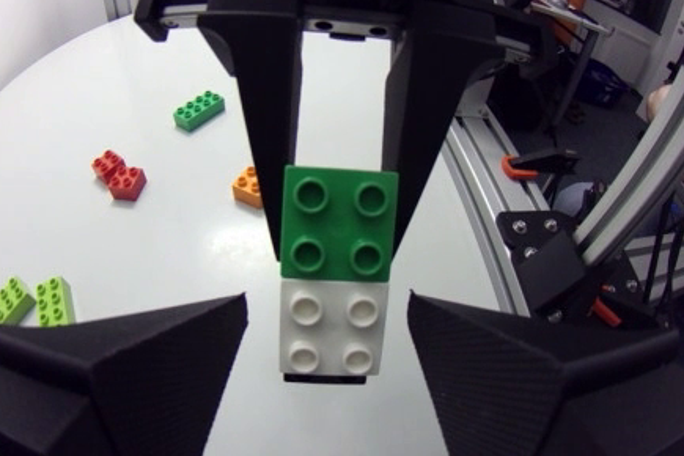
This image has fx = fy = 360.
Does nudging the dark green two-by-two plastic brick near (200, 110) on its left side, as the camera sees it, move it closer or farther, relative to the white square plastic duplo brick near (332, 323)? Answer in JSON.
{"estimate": "closer"}
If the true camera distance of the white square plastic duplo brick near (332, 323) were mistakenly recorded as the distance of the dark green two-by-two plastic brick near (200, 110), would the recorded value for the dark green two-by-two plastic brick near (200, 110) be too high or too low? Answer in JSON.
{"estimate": "too low"}
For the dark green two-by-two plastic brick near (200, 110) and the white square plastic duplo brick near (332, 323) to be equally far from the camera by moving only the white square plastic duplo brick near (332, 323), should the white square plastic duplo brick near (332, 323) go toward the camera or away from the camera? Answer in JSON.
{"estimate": "away from the camera"}
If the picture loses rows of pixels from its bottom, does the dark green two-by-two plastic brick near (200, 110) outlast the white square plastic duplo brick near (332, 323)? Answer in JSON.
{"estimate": "yes"}
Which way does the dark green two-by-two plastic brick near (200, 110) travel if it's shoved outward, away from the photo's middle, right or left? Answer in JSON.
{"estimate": "left"}
